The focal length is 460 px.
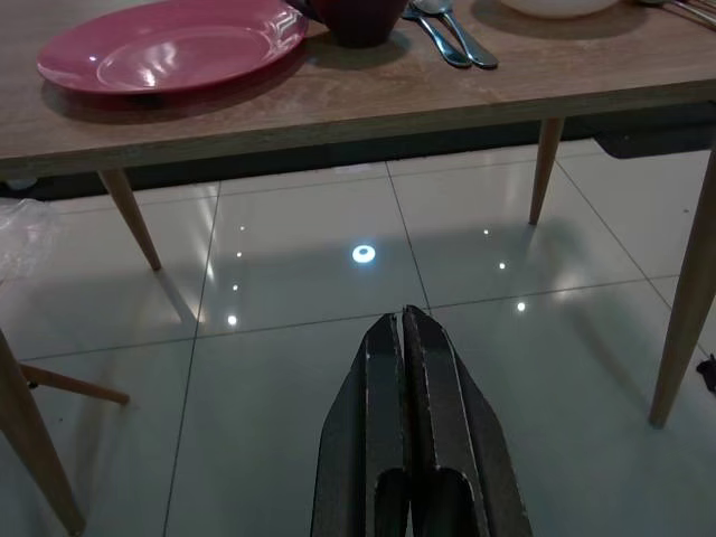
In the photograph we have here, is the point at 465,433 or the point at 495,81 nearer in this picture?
the point at 465,433

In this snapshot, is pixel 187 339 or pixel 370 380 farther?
pixel 187 339

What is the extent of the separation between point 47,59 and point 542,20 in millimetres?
412

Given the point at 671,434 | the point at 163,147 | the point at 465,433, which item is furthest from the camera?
the point at 671,434

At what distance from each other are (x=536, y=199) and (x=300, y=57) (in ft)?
3.30

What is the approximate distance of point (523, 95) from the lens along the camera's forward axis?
315 millimetres

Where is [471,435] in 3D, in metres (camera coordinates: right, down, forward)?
(0.016, 0.025, 0.070)

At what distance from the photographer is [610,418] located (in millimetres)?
893

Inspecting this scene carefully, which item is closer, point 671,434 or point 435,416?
point 435,416

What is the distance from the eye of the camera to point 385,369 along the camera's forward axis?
0.261 feet

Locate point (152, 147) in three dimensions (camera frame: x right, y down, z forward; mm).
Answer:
(-141, -82, 308)

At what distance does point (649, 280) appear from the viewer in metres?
1.16

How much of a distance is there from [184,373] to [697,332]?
3.198ft

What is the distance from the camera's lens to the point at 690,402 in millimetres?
913

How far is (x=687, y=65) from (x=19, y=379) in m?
0.74

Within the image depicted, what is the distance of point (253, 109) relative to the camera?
328mm

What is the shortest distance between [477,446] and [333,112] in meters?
0.28

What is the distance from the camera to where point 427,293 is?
3.789 feet

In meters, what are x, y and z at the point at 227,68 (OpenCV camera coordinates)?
(-0.111, -0.166, 0.378)

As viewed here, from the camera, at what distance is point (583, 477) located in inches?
32.27

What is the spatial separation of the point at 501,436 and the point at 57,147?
34.6 centimetres

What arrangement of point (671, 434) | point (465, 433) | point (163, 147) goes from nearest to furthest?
point (465, 433) < point (163, 147) < point (671, 434)

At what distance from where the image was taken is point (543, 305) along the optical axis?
1111mm
